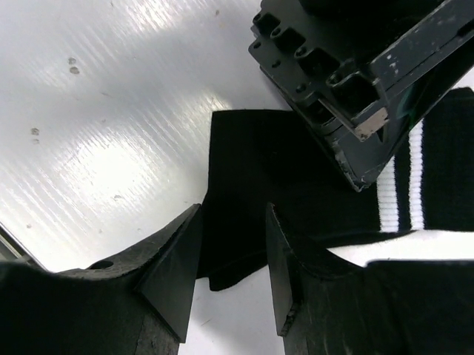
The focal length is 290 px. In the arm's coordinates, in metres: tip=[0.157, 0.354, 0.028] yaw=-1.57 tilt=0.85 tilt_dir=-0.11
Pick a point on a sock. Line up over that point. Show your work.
Sock: at (265, 159)
Where the gripper would land: (230, 207)
Gap right in the picture ≈ 0.020 m
Gap up in the picture ≈ 0.028 m
Picture right, in the arm's axes = (cos(yaw), sin(yaw)) = (cos(-1.57), sin(-1.57)) = (0.001, -1.000)
Picture up, in the arm's axes = (-sin(yaw), cos(yaw)) = (1.000, 0.001)
Move = gap right × picture right + gap up × picture up = 0.020 × (0.001, -1.000) + 0.028 × (1.000, 0.001) = (0.028, -0.020) m
Target = tip + move = (0.157, 0.354) + (0.028, -0.020) = (0.185, 0.334) m
Length of the move = √(0.028² + (-0.020)²) = 0.034 m
Already lined up (within 0.02 m)? 0.034 ≥ 0.02, so no
